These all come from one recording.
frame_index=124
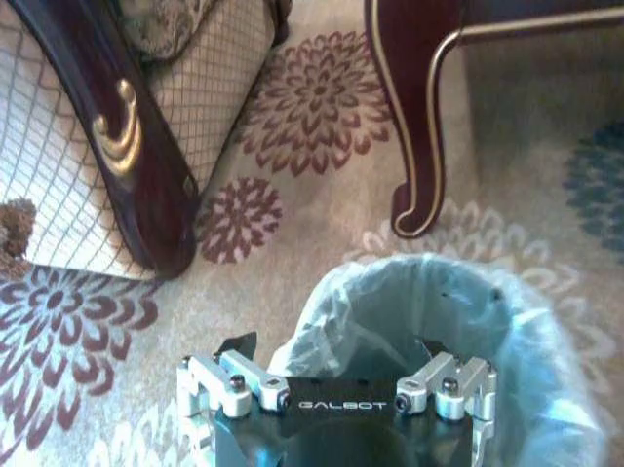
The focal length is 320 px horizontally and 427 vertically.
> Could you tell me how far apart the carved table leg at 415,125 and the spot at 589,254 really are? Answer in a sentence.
Measured point to point, the carved table leg at 415,125 and the spot at 589,254 are 14.4 in apart.
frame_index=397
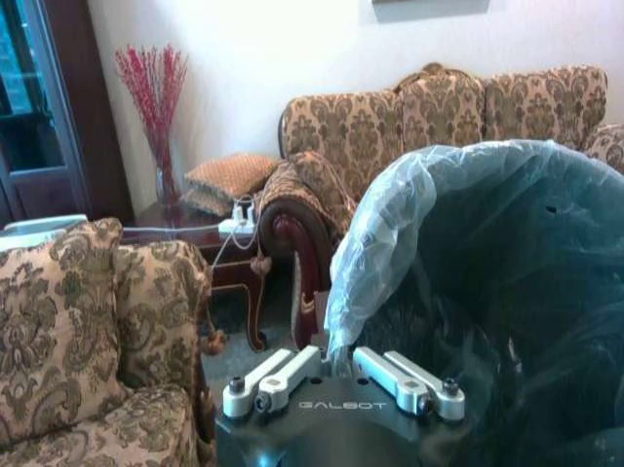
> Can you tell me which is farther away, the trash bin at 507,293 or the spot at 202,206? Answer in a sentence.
When the trash bin at 507,293 and the spot at 202,206 are compared by camera distance, the farther is the spot at 202,206.
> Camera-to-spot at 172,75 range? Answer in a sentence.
From the viewpoint of this photo, the spot at 172,75 is 81.2 in away.
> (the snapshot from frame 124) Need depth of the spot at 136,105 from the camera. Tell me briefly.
The spot at 136,105 is at a depth of 21.5 in.
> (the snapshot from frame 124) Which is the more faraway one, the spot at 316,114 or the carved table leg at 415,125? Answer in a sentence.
Between the spot at 316,114 and the carved table leg at 415,125, the object deeper in the scene is the spot at 316,114.
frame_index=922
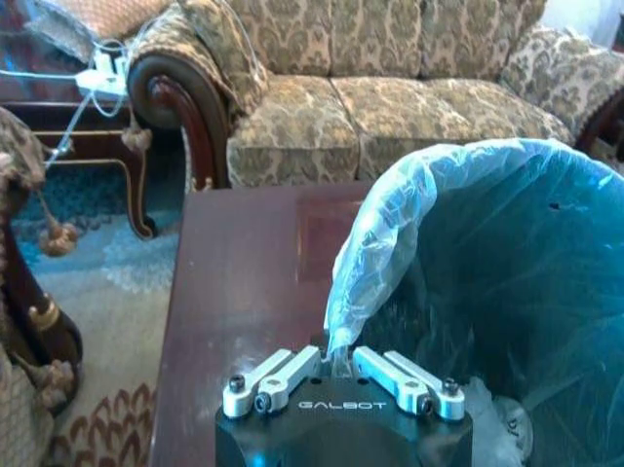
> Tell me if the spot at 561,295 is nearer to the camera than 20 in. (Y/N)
Y
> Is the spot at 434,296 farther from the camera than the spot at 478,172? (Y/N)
Y
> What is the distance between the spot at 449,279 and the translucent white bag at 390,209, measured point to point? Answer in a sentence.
distance from the spot at 449,279 to the translucent white bag at 390,209 is roughly 5.4 in
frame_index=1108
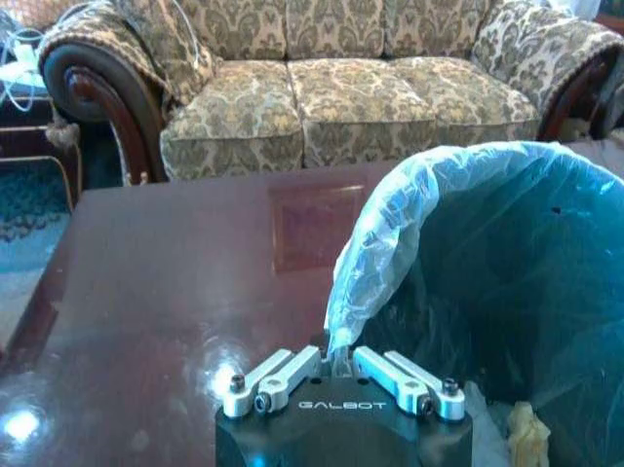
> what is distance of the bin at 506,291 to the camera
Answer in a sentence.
The bin at 506,291 appears at a camera distance of 11.3 in.
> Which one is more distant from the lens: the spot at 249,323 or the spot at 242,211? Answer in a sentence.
Of the pair the spot at 249,323 and the spot at 242,211, the one farther out is the spot at 242,211.
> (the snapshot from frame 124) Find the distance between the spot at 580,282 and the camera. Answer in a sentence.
The spot at 580,282 lies at roughly 21.3 in from the camera.
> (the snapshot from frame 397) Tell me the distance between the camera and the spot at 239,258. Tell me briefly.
The scene depth at the spot at 239,258 is 60.2 in.
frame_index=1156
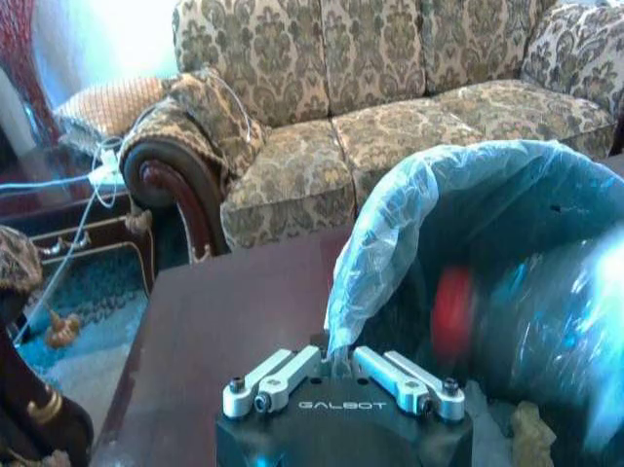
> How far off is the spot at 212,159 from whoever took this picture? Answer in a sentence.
In this image, the depth of the spot at 212,159 is roughly 48.6 in.
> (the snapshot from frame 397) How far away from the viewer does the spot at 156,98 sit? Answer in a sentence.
The distance between the lens and the spot at 156,98 is 79.5 in.
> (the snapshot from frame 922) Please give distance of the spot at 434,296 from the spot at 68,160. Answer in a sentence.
The segment joining the spot at 434,296 and the spot at 68,160 has a length of 56.4 in.
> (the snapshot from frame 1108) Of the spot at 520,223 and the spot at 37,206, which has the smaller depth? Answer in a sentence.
Between the spot at 37,206 and the spot at 520,223, the nearer to the camera turns out to be the spot at 520,223.
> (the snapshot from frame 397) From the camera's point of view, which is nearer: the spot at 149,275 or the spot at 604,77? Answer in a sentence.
Between the spot at 604,77 and the spot at 149,275, the nearer to the camera turns out to be the spot at 149,275.
